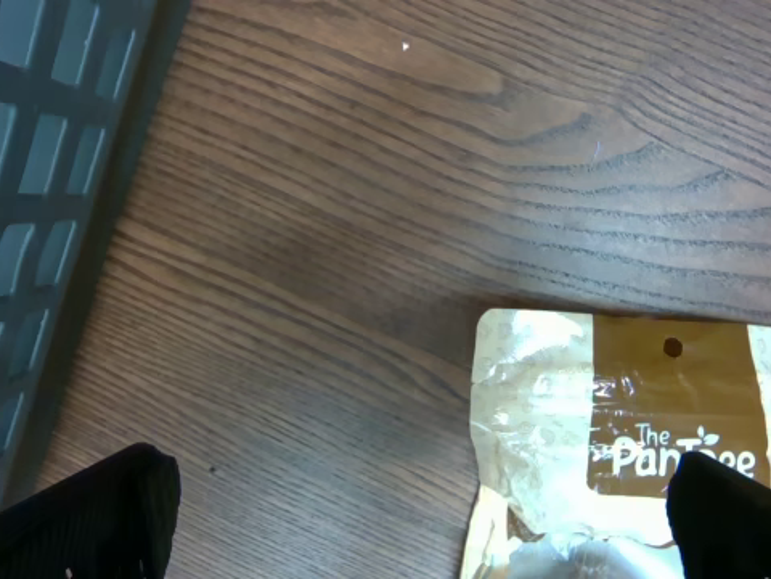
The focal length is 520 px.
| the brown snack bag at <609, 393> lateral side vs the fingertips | right |
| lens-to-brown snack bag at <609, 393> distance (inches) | 7.4 |
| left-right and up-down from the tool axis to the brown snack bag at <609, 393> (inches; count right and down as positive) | [2.8, 1.7] |
